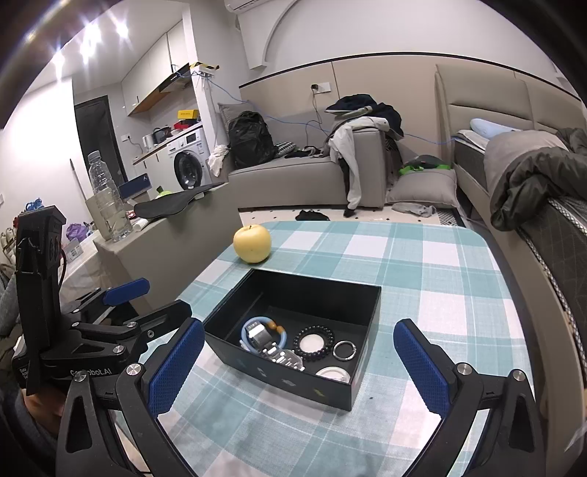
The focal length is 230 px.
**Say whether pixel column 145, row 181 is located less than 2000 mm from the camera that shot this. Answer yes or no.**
Yes.

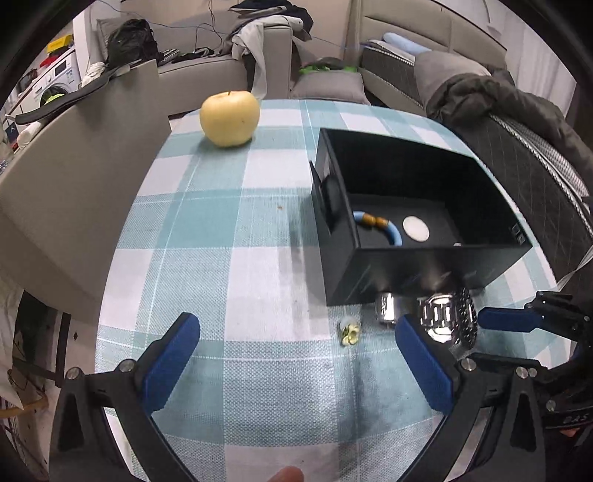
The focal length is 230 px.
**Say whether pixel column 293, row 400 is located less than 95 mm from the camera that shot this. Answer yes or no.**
No.

